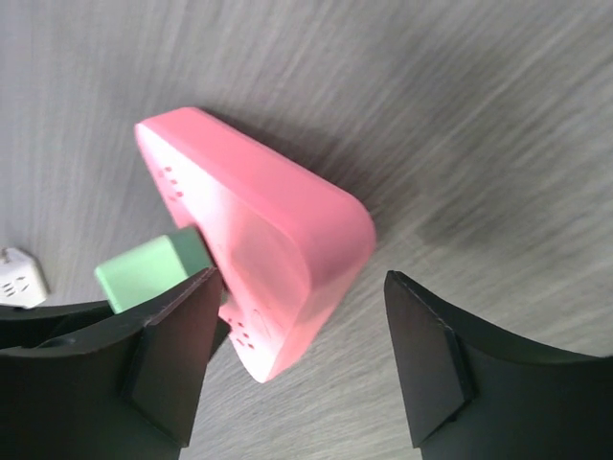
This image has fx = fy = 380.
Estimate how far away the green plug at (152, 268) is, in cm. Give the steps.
Real size ~ 4.6 cm
Edge pixels: (104, 292), (204, 244)
Size in the image = sqrt((204 - 104)**2 + (292 - 244)**2) = 111 px
Depth = focal length * real size / size in the image = 380 * 4.6 / 111 = 15.7 cm
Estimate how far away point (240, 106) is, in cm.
18.4
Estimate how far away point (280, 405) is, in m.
0.277
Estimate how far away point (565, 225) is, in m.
0.130
